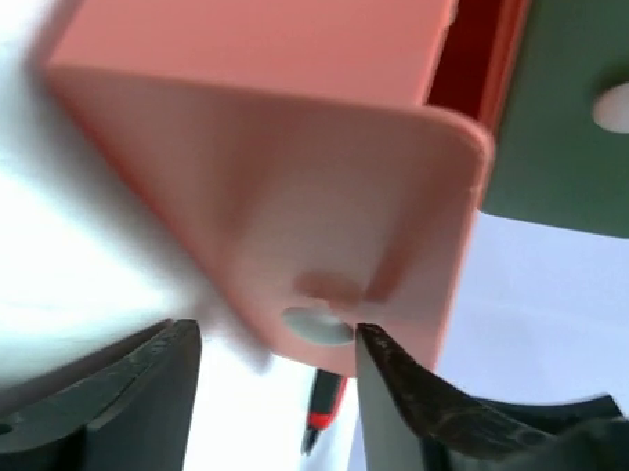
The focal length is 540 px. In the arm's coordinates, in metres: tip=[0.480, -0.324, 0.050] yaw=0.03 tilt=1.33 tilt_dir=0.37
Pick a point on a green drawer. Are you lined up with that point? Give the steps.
Green drawer: at (626, 6)
Spot straight below the gripper: (186, 318)
Gap right in the image: about 0.059 m
Gap up in the image: about 0.078 m
Image right, in the arm's axes = (cos(yaw), sin(yaw)) = (cos(0.03), sin(0.03)) = (1.000, 0.030)
Image up, in the arm's axes = (-sin(yaw), cos(yaw)) = (-0.030, 1.000)
Move = gap right * image right + gap up * image up = 0.059 * (1.000, 0.030) + 0.078 * (-0.030, 1.000) = (0.057, 0.080) m
Target = tip + move = (0.480, -0.324) + (0.057, 0.080) = (0.537, -0.244) m
Distance to move = sqrt(0.057^2 + 0.080^2) = 0.098 m
Lined up (within 0.02 m)? 0.098 >= 0.02, so no
